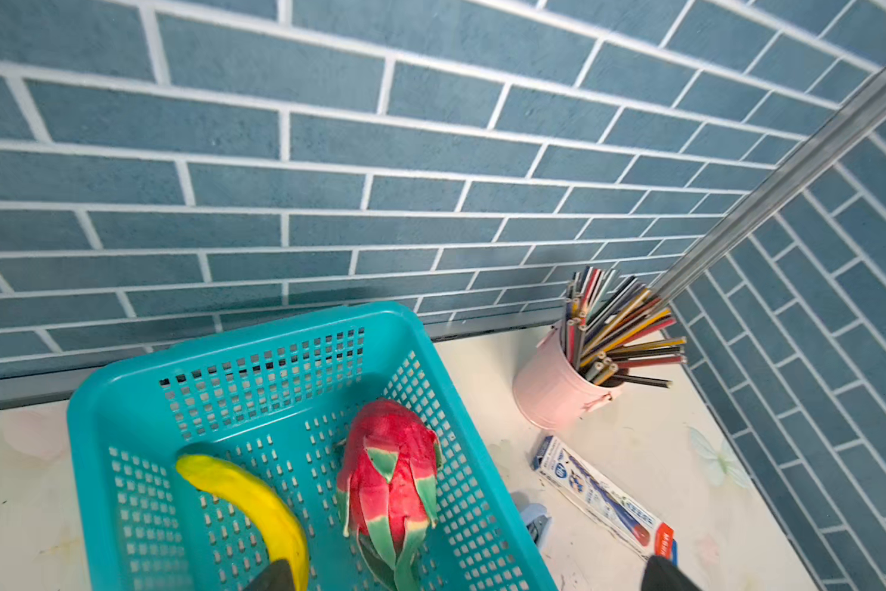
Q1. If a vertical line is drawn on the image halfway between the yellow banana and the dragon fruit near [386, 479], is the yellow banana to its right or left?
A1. Left.

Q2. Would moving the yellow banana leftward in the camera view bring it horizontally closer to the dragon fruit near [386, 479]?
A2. No.

